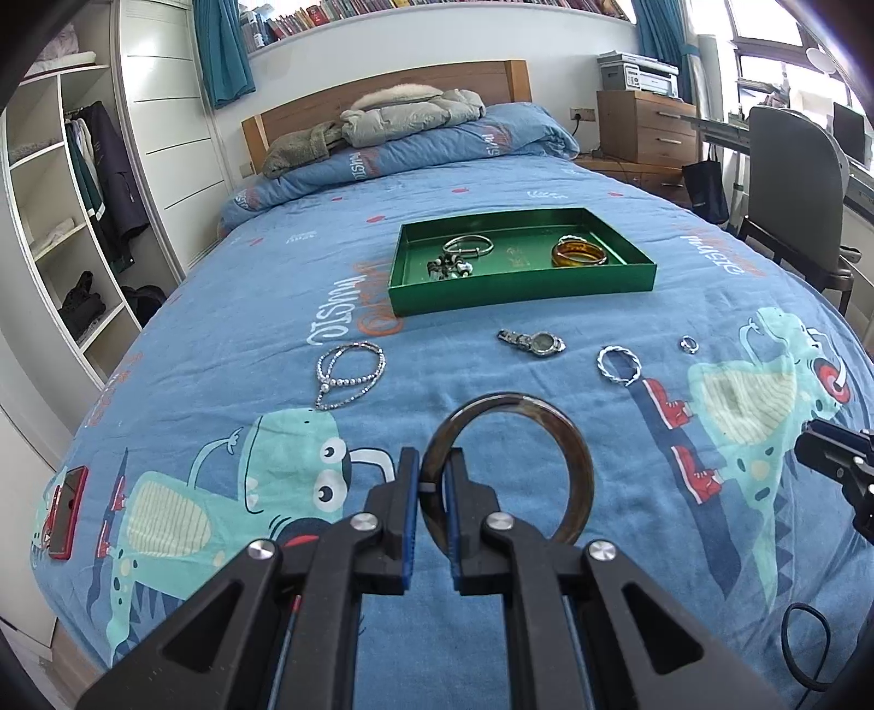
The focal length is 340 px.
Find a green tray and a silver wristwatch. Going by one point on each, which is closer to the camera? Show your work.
Green tray: pixel (492, 284), depth ≈ 32.3 cm
Silver wristwatch: pixel (544, 343), depth ≈ 27.5 cm
Depths: 27.5 < 32.3
Closer: silver wristwatch
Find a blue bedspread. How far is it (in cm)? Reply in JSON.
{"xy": [211, 432], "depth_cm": 27.7}
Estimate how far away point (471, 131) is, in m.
1.11
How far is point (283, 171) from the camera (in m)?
1.11
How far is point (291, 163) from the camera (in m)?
1.10
